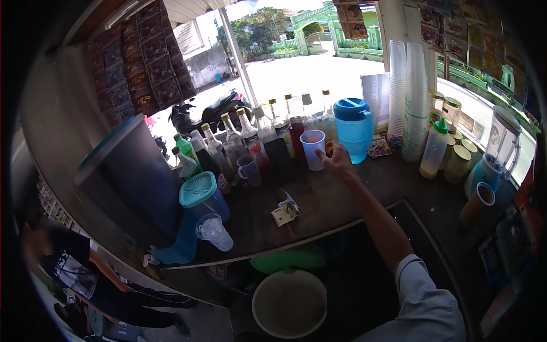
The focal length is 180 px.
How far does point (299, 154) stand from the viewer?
733 millimetres

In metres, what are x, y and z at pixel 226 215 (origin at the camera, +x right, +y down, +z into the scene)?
(-0.192, 0.155, 0.606)

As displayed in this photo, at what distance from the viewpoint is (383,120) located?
68.3 centimetres

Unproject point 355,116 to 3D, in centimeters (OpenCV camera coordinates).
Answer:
(23.9, -17.9, 49.9)

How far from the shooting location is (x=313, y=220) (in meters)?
0.508

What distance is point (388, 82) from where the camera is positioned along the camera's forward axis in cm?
57.1

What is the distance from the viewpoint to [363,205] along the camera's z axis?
384 millimetres

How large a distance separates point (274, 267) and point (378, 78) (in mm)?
951

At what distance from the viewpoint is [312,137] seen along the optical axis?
64.1 centimetres

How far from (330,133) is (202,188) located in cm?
51.7

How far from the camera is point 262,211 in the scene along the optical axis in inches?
23.21

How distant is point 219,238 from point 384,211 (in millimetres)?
429

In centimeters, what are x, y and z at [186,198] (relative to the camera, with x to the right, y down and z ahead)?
(-29.5, 8.2, 49.6)

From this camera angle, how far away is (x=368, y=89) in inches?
23.56

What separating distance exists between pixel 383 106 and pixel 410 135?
0.206 meters

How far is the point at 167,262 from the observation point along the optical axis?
1.555 ft

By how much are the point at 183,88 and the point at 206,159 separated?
0.272 m

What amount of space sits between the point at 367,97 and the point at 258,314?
1.199 metres
